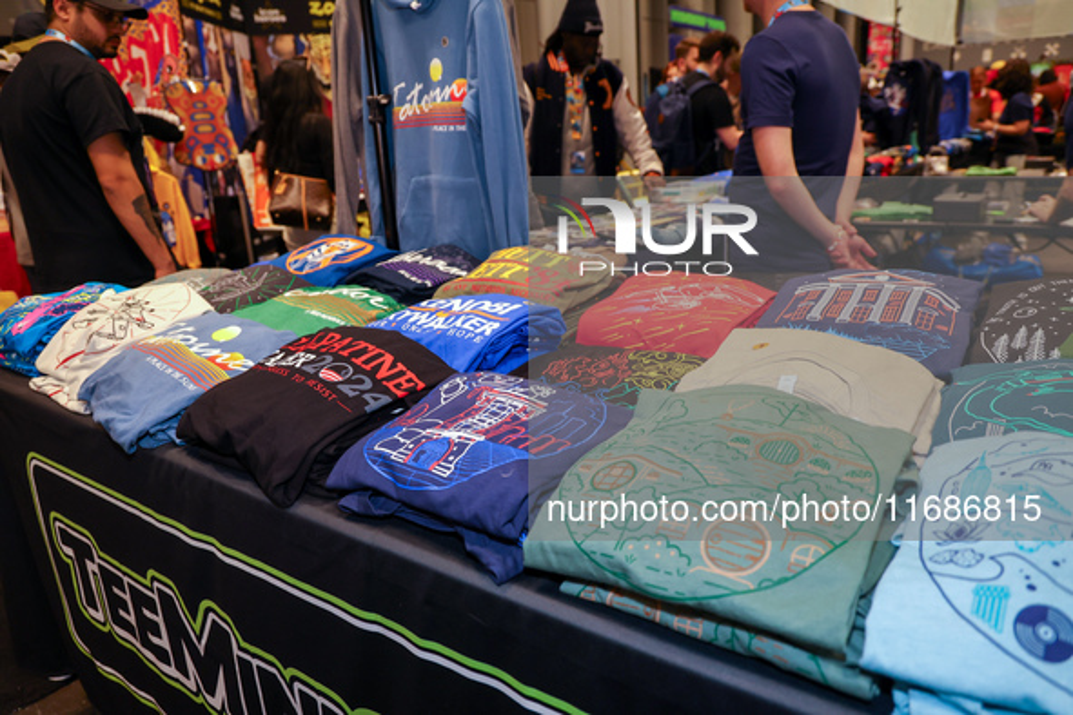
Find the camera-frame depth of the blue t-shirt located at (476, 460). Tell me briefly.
105.9 cm or so.
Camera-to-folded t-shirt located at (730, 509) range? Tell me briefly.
Maybe 92.8 cm.
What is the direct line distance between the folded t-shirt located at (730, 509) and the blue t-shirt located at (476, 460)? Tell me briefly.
Around 29.8 cm, point to point.
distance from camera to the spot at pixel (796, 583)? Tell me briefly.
86.0 cm from the camera.
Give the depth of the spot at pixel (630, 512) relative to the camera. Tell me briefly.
It's 94.9 cm away.
